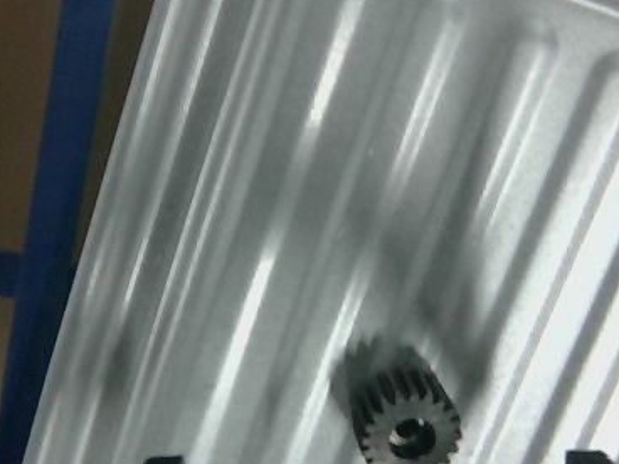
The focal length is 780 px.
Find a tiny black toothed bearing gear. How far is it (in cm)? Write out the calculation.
Location: (406, 422)
Edges: (357, 439), (454, 407)
Size in the image = √((454 − 357)² + (439 − 407)²) = 102 px
Physical size ≈ 2.1 cm
Depth = focal length × physical size ÷ size in the image = 780 × 2.1 ÷ 102 = 16.1 cm
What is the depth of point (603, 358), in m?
0.17
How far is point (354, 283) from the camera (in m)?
0.17
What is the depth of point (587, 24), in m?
0.16
